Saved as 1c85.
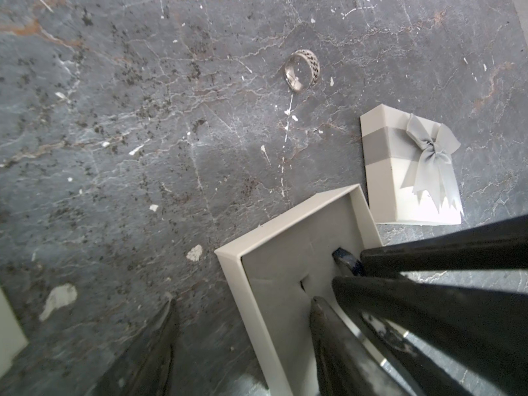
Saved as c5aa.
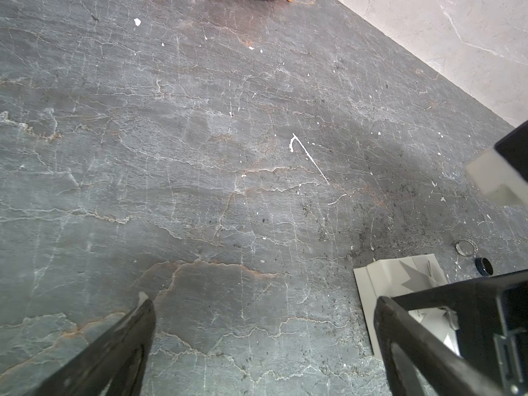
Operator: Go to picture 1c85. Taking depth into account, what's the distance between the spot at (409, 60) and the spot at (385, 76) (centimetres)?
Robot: 4.9 cm
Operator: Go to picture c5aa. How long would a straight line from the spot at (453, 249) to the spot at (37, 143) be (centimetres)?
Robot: 45.0 cm
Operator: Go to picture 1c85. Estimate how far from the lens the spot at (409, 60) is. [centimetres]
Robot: 21.9 cm
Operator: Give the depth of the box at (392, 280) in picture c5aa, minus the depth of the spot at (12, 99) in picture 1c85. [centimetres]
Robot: 11.5 cm
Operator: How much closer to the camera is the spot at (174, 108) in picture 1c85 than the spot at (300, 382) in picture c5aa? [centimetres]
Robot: 6.5 cm
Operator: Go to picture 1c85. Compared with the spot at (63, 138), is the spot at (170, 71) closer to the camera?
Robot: No
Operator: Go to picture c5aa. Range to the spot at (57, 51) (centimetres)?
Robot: 18.8 cm
